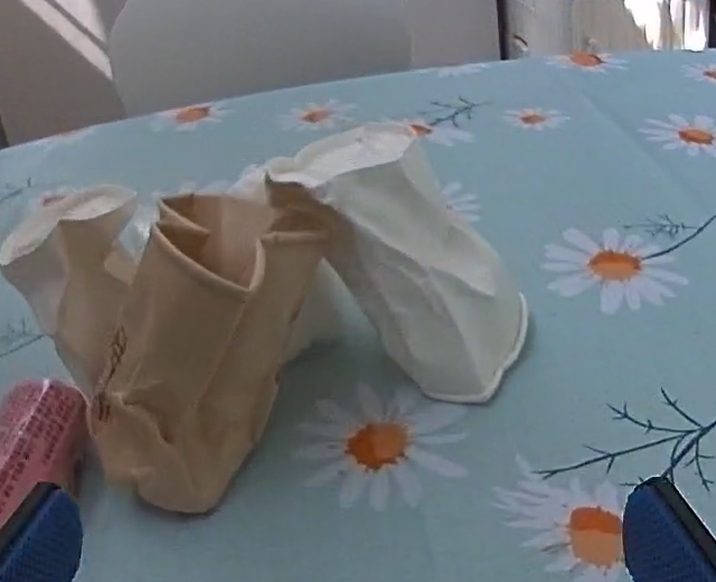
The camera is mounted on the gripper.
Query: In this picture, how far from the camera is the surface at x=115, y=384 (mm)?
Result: The surface at x=115, y=384 sits about 180 millimetres away.
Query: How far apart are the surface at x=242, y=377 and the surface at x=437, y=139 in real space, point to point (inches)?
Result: 10.1 inches
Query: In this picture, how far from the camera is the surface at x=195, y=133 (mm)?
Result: It's 463 millimetres away.
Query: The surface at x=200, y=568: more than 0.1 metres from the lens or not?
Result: Yes
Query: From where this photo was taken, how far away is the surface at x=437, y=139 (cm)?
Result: 40.1 centimetres from the camera.
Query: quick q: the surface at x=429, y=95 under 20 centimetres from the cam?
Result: No
